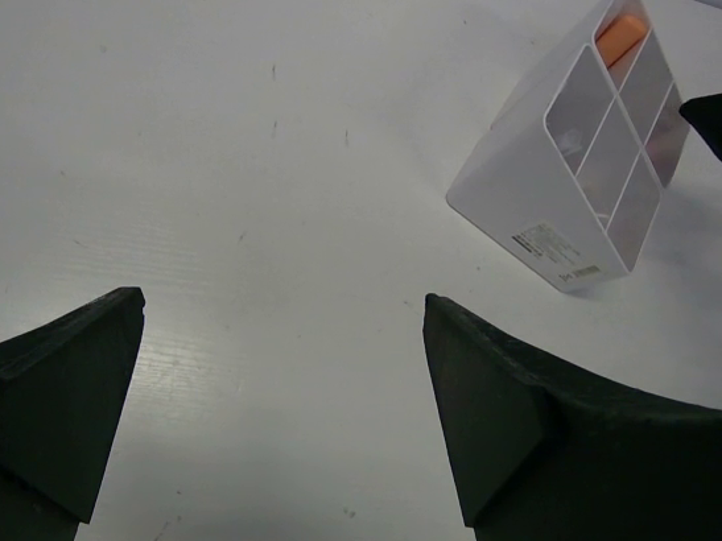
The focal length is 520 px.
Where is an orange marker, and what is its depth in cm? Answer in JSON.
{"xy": [627, 29], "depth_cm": 42.6}
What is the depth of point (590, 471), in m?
0.063
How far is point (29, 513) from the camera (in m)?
0.090
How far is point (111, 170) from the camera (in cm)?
38.9
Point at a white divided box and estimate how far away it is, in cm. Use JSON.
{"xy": [566, 177], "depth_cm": 35.6}
